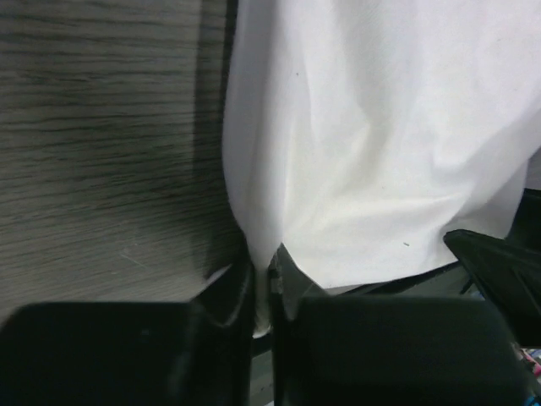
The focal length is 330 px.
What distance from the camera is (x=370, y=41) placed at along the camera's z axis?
0.344ft

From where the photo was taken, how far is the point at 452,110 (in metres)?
0.145

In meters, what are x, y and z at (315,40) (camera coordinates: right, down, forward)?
(0.013, -0.049, 0.098)

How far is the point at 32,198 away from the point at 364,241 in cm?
14.2

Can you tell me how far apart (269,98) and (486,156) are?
0.137 m

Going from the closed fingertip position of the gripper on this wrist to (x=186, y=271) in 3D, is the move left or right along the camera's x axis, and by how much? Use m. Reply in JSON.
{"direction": "left", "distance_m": 0.033}

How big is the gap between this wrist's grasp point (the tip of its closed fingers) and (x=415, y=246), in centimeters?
10.0

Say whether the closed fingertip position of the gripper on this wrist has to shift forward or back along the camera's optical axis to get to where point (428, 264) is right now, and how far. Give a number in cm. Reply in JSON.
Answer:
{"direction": "forward", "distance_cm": 6.5}

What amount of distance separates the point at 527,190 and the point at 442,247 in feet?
0.200

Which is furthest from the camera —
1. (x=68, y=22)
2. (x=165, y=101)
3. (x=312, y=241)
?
(x=312, y=241)

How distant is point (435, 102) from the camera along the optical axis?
13.7 centimetres

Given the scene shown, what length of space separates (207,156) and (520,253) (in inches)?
7.07

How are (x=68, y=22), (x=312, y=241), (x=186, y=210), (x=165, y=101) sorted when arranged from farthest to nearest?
(x=312, y=241) > (x=186, y=210) > (x=165, y=101) > (x=68, y=22)

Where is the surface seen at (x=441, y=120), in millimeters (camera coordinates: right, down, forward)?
(75, -37, 145)

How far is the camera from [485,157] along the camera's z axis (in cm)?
17.6

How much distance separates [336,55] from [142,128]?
63mm

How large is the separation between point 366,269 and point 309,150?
0.312 ft

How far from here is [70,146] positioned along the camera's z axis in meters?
0.086

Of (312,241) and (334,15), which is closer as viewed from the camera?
(334,15)

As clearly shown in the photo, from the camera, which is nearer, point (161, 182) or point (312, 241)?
point (161, 182)

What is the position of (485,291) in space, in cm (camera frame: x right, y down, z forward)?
(13.2, 5.3, 20.3)

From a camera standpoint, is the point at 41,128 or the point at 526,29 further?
the point at 526,29

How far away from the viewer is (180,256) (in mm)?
133

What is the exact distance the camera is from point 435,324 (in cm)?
3.3

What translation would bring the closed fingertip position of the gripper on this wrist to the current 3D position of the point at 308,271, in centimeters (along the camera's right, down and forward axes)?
(2.2, 1.5, 1.7)

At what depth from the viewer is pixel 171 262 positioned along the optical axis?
0.133 meters

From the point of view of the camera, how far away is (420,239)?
0.636 ft
